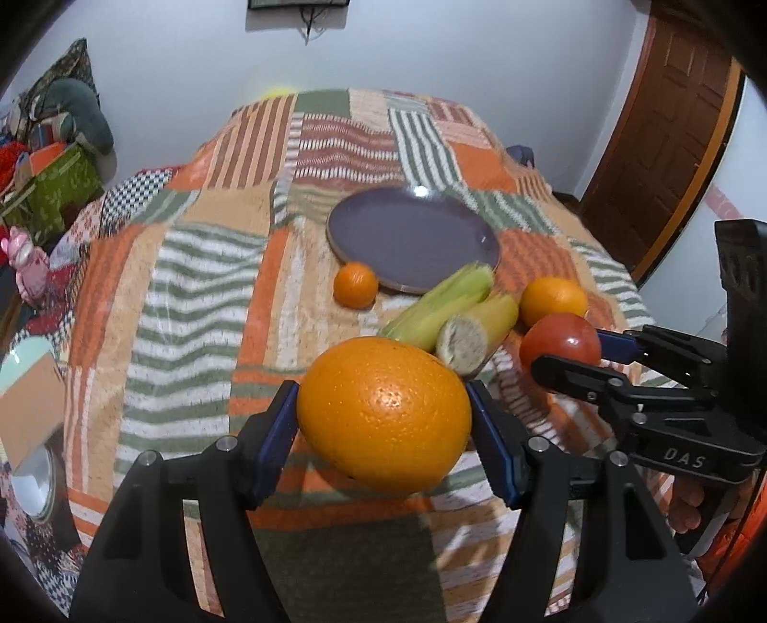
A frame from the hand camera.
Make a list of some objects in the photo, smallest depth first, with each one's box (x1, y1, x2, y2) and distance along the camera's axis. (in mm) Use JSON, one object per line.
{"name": "corn cob", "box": [436, 293, 518, 376], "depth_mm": 165}
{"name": "corn cob", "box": [379, 262, 493, 352], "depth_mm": 198}
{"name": "gray round plate", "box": [326, 186, 500, 294], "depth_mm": 321}

